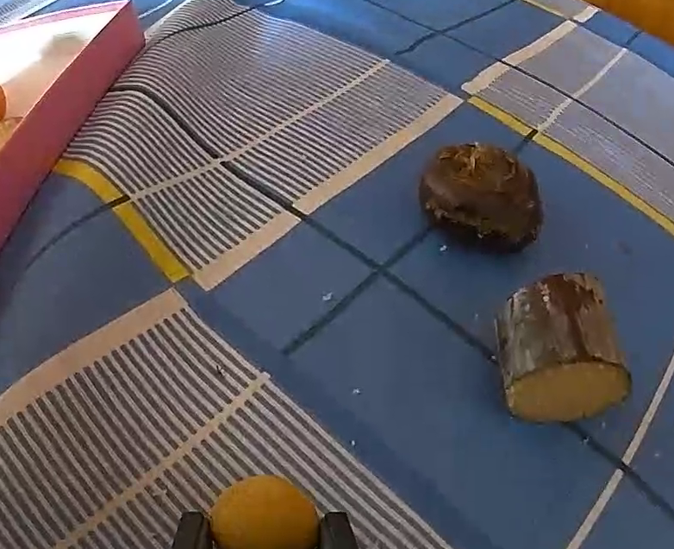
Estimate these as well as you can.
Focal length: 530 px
Operator: Can you tell how far pixel (217, 397) is from the camera?
Robot: 14.0 cm.
Operator: Can you tell how far the dark round fruit located at (482, 198) is from the camera?
Robot: 16.6 cm.
Operator: Can you tell how far the small yellow fruit located at (264, 524) is from the camera?
Robot: 10.2 cm.
Operator: Can you tell how far pixel (153, 41) is from the camera?
Robot: 25.3 cm.
Operator: Can you tell how far pixel (593, 132) is from the camera?
Robot: 22.6 cm.
Operator: Can you tell how far pixel (333, 429) is from the camera?
Robot: 13.6 cm.
